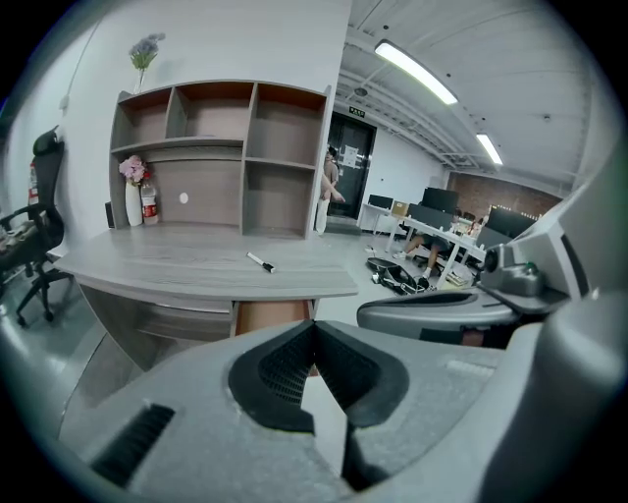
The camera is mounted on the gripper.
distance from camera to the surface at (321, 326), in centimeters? 9.9 cm
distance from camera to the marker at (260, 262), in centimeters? 36.7 cm
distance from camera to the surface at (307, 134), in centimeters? 52.2 cm
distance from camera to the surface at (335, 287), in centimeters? 33.5 cm
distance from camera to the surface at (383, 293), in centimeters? 149.2 cm
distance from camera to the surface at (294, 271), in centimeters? 36.7 cm
